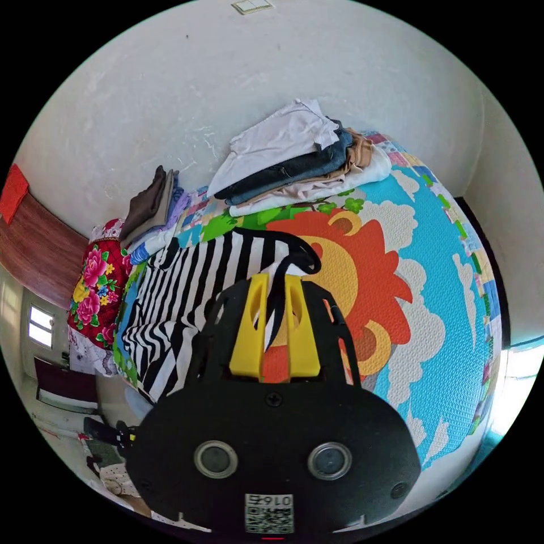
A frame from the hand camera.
Is the surface at 326,183 or is the surface at 359,274 the farther one from the camera?
Answer:
My answer is the surface at 326,183.
Compare the surface at 136,334 with the surface at 268,375: which one is closer to the camera?
Answer:
The surface at 268,375 is closer to the camera.
Tell me if the surface at 334,188 is beyond 20 centimetres from the camera. Answer yes or no.
Answer:
yes
Is the surface at 195,170 or is the surface at 342,284 the farther one from the camera?
Answer:
My answer is the surface at 195,170.
Tell me the distance between the surface at 359,274 and the surface at 342,284. (in cm)
Answer:
It's about 4.3 centimetres.
